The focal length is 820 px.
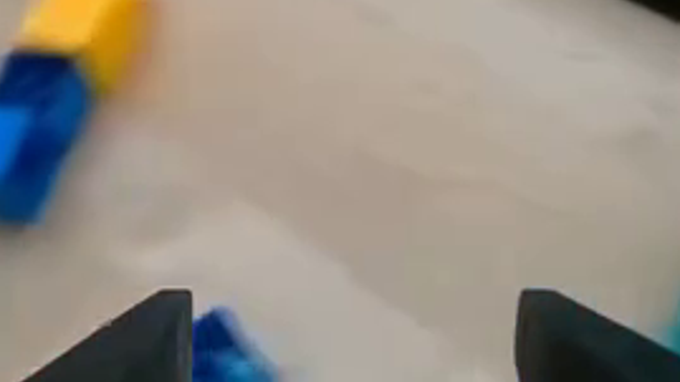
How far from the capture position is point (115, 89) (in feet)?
1.084

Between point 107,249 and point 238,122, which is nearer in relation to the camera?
point 107,249

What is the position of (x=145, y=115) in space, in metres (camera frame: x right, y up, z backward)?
(-0.078, 0.030, -0.323)

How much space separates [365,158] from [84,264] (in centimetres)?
11.0

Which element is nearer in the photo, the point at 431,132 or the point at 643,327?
the point at 643,327

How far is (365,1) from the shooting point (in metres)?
0.342

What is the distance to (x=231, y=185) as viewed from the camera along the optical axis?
305 millimetres

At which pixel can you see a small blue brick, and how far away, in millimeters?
(228, 375), 250 millimeters

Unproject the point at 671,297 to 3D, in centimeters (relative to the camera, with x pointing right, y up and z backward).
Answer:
(10.6, -3.4, -27.4)

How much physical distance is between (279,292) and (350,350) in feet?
0.105

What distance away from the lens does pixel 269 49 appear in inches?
13.16

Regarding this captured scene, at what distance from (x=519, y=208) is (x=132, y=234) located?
0.457ft

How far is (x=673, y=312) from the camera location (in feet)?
0.890

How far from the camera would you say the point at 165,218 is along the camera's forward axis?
301mm

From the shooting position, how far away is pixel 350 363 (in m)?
0.271

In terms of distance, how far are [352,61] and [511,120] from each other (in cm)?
6.6

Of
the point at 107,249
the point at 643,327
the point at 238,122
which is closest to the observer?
the point at 643,327

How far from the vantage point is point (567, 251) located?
0.284 m
